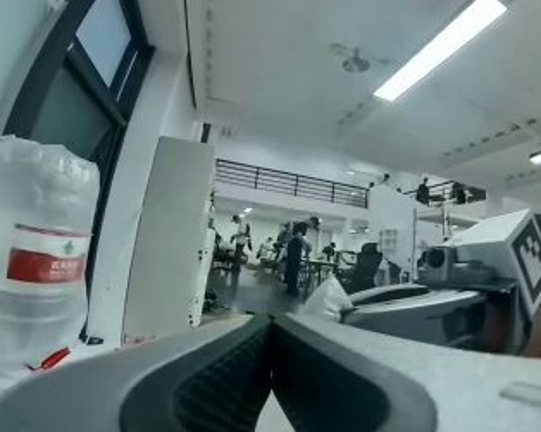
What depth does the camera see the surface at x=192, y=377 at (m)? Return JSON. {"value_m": 0.07}
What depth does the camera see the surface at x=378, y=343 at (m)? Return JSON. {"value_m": 0.08}
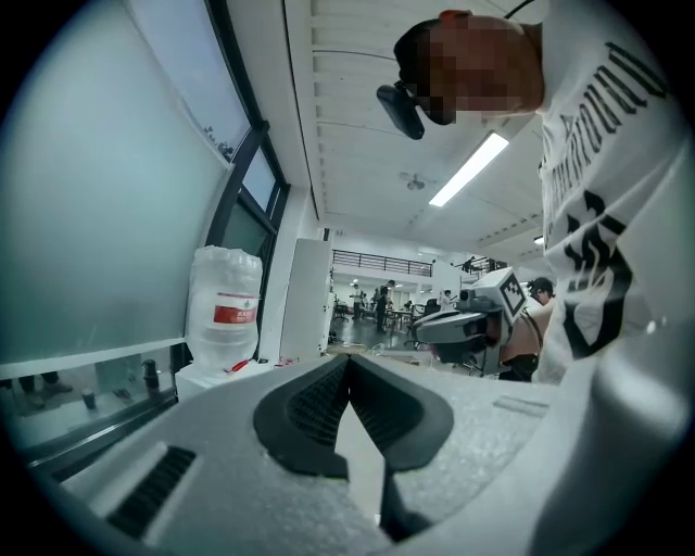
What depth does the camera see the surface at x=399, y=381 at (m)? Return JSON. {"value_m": 0.07}
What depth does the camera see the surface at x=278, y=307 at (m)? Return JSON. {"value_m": 1.87}
